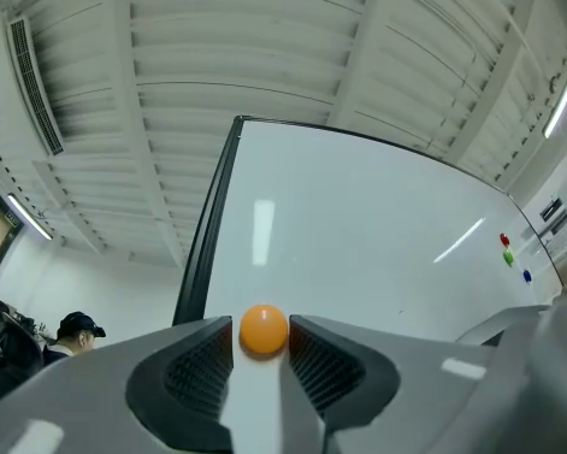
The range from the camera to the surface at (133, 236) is 234 cm.
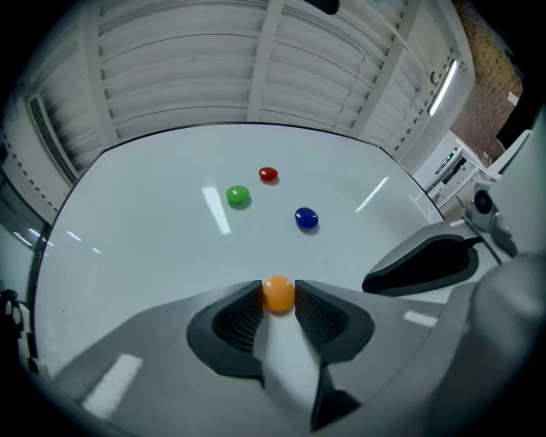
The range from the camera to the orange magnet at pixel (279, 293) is 10 cm.
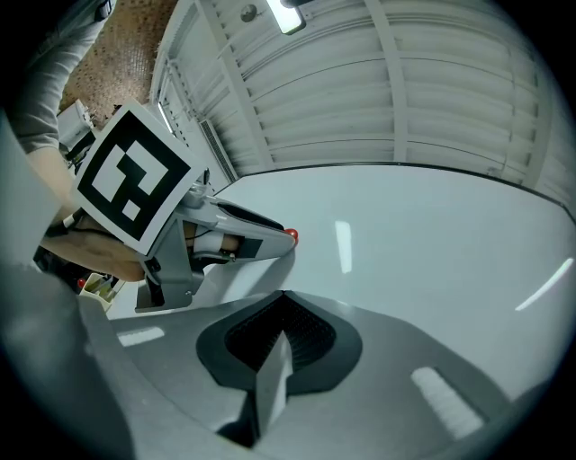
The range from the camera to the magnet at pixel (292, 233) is 17 cm.
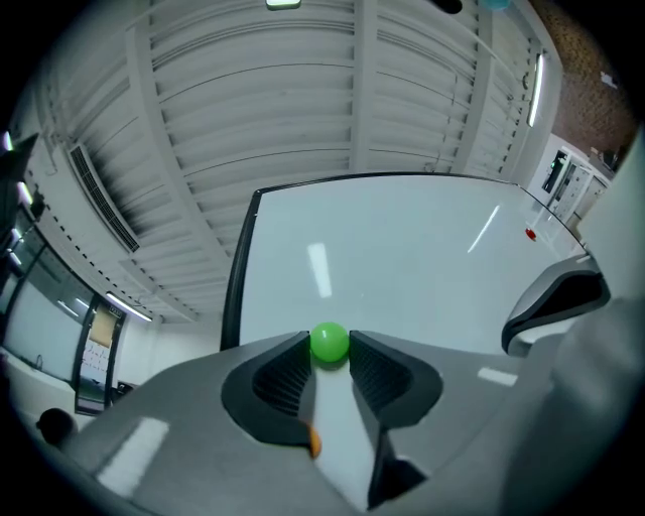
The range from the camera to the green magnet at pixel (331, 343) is 10 cm.
